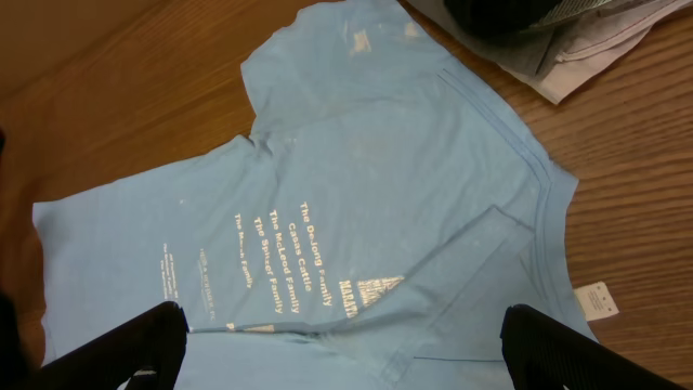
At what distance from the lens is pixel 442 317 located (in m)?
0.322

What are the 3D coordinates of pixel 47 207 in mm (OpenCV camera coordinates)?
(-468, 22, 549)

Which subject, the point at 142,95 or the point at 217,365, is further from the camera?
the point at 142,95

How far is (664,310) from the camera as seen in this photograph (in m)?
0.265

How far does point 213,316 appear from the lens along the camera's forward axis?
41.7 centimetres

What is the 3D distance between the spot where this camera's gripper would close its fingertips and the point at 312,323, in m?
0.294

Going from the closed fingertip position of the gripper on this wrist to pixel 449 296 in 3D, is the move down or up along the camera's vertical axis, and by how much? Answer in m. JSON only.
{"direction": "down", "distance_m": 0.059}

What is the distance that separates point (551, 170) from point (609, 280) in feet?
0.320

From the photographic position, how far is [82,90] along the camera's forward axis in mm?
540

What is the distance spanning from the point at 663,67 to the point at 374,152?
24.3 cm

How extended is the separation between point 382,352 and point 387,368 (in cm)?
1.6

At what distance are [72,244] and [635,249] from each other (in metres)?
0.685

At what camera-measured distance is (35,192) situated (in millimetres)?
565

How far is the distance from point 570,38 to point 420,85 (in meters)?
0.126

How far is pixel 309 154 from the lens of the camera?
0.385 m

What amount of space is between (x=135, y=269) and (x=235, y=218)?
0.582 ft

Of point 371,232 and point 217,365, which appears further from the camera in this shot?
point 217,365

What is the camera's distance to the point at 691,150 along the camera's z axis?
26.6cm

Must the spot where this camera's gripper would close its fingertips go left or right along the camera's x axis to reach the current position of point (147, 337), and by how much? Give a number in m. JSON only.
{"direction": "left", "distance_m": 0.043}

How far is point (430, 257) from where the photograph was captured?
1.080 feet

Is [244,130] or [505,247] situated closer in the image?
[505,247]

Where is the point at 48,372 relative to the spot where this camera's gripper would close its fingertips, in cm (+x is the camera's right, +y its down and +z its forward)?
(-4.9, -0.5, -3.7)

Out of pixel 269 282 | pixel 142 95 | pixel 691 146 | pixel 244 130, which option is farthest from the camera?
pixel 142 95

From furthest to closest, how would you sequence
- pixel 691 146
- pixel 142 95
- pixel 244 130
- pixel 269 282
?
pixel 142 95 > pixel 244 130 > pixel 269 282 > pixel 691 146

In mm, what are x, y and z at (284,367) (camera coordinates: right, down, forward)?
(-64, 188, 377)

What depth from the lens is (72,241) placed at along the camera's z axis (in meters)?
0.523

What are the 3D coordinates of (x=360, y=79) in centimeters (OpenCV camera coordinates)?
(1.7, -11.9, 36.8)
